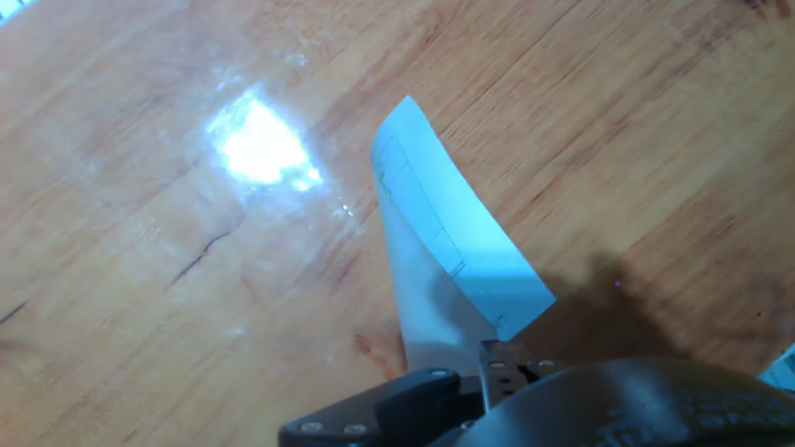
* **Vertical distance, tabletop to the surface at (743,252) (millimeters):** 0
